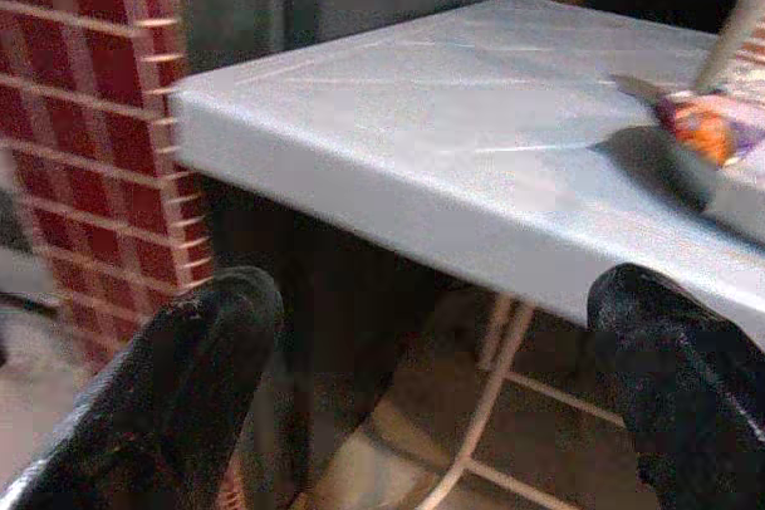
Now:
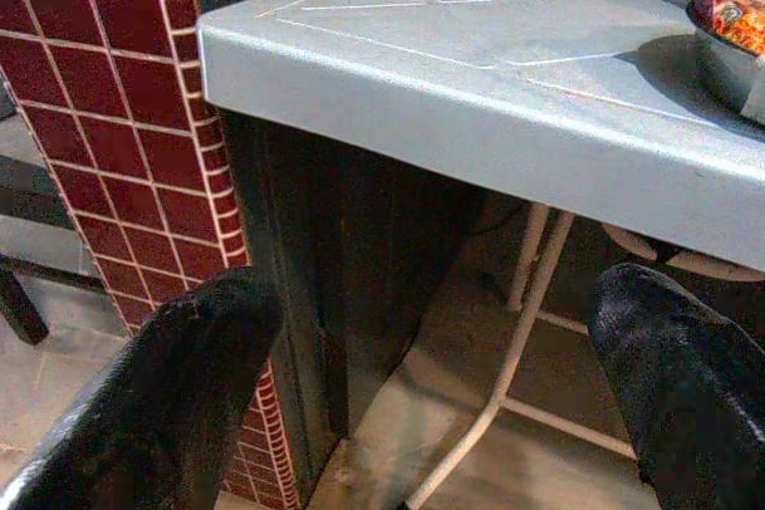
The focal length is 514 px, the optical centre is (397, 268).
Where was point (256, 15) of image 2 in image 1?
[237, 82]
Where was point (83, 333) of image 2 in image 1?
[45, 362]
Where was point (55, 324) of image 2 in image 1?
[17, 351]
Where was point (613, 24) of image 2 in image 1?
[578, 114]
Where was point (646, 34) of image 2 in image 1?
[611, 126]
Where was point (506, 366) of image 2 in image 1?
[474, 426]
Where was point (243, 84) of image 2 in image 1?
[214, 147]
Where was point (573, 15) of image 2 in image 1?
[542, 102]
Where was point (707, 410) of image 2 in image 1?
on the gripper
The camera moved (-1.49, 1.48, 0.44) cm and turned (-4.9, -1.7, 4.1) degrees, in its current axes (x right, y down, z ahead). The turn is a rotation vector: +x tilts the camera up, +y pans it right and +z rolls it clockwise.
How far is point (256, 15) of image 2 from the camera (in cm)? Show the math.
Match in image 1: (237, 82)
Lens distortion: small
Without the rotation = (237, 82) rotated by (4.9, 1.7, -4.1) degrees = (234, 45)
Shift in y = 45 - 15 = 30 px
Pixels from centre = 45 - 268 = -223 px
Depth = (focal length × move down - pixels from centre × move ahead) / shift = (514 × 1.48 - (-223) × 0.44) / 30 = (760.72 - (-98.12)) / 30 = 858.84 / 30 = 28.6 cm
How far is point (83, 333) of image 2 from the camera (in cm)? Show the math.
Match in image 1: (45, 362)
Lens distortion: small
Without the rotation = (45, 362) rotated by (4.9, 1.7, -4.1) degrees = (77, 339)
Shift in x = 77 - 83 = -6 px, too small to triangulate
Estimated depth ≈ 94.7 cm
